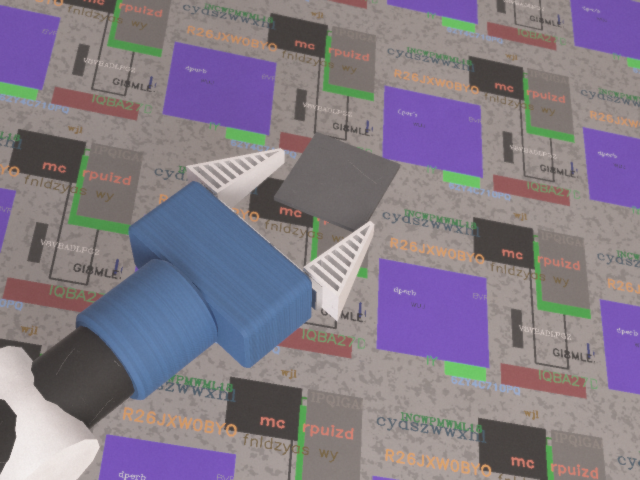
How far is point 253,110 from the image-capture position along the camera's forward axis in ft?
3.49

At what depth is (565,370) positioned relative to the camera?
0.98 metres

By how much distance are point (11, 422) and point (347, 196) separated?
27.0cm

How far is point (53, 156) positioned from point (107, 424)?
24.3 centimetres

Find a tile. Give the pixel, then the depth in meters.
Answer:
(337, 182), 0.824 meters

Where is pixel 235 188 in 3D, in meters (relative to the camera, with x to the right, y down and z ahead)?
(-0.057, -0.035, 0.816)

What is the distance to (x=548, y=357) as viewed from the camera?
3.241ft

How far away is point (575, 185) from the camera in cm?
110.5

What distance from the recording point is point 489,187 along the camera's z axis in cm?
107.9

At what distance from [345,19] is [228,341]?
19.32 inches

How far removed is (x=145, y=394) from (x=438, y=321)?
320 millimetres

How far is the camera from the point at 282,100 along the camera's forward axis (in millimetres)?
1079

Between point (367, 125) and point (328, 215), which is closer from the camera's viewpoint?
point (328, 215)

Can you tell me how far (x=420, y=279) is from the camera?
1.00m

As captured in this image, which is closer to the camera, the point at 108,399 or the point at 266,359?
the point at 108,399

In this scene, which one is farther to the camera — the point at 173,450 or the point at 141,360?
the point at 173,450

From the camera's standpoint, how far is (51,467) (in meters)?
0.69

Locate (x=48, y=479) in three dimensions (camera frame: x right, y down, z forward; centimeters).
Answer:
(-15.7, 13.8, 70.0)
